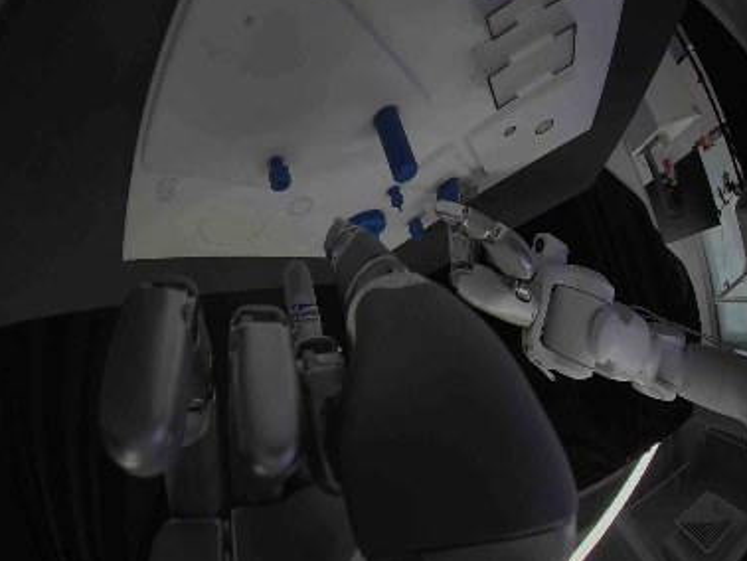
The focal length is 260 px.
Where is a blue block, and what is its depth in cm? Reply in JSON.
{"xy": [402, 160], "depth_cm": 14.3}
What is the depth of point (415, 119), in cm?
16.1
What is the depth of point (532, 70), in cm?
13.0
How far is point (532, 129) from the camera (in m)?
0.218
